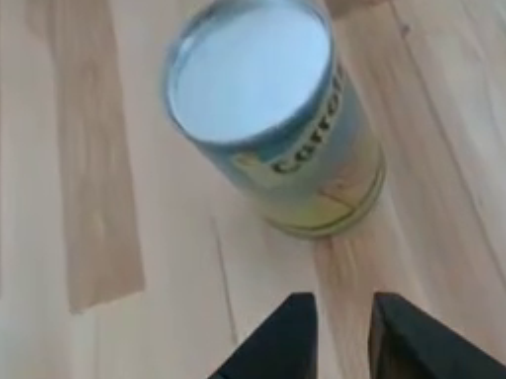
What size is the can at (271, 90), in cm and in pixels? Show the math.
Actual size ≈ 11.3 cm
Endpoints: (196, 14), (376, 198)
Size in the image = √((376 − 196)² + (198 − 14)²) = 257 px
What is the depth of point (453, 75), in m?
0.313
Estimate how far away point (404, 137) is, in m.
0.309
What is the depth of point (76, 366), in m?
0.322
